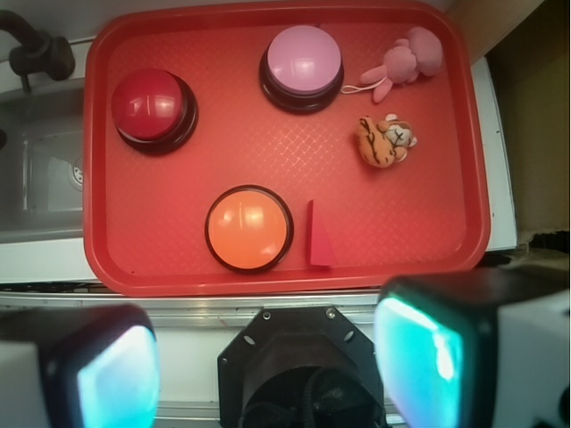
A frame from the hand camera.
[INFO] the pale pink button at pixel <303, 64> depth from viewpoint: 282 millimetres
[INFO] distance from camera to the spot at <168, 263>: 290 millimetres
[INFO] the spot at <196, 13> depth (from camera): 296 millimetres
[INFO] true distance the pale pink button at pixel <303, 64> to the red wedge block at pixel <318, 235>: 165 millimetres
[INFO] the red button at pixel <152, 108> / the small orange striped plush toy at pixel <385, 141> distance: 224 millimetres
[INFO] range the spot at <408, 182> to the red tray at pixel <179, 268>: 252 millimetres
